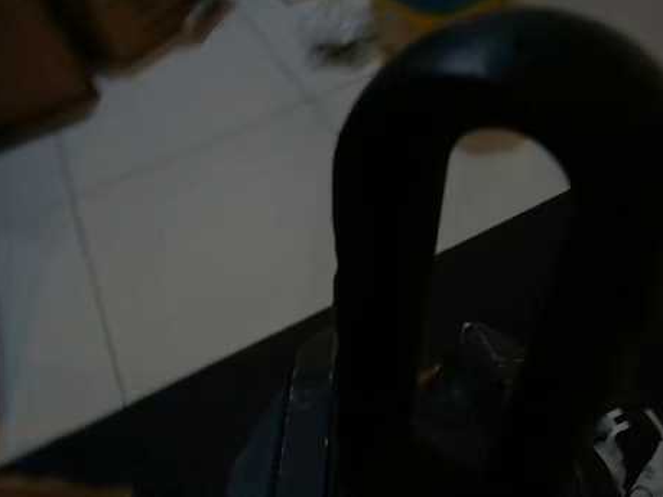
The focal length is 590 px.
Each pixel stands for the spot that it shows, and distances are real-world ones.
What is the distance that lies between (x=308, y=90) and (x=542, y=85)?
1.169m

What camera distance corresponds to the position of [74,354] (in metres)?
0.850

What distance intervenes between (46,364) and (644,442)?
30.46 inches

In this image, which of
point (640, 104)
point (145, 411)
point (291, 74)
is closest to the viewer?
point (640, 104)

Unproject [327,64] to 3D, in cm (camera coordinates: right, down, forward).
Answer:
(-0.7, -38.3, 124.0)

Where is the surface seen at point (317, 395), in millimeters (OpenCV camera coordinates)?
(-2, 20, 80)

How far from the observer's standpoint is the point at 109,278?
3.057 feet

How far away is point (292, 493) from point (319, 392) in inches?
0.65

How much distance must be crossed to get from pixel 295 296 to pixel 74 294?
35.2 cm

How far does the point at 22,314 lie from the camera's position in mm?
917

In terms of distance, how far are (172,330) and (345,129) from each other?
2.667ft

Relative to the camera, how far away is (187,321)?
33.46 inches

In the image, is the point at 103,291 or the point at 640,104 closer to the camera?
the point at 640,104

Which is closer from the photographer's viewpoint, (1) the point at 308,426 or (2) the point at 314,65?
(1) the point at 308,426

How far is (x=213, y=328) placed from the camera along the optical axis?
2.731 feet

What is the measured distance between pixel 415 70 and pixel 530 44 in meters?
0.012

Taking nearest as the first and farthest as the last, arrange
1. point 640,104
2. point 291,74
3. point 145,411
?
point 640,104, point 145,411, point 291,74

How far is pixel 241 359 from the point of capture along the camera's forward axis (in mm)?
778

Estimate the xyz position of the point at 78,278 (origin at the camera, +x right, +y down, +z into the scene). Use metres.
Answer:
(-0.393, 0.047, 0.940)

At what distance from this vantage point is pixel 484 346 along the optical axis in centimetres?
9.0

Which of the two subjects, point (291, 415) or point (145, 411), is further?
point (145, 411)

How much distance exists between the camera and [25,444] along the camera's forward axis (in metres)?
0.772

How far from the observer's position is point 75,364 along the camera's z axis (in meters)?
0.840
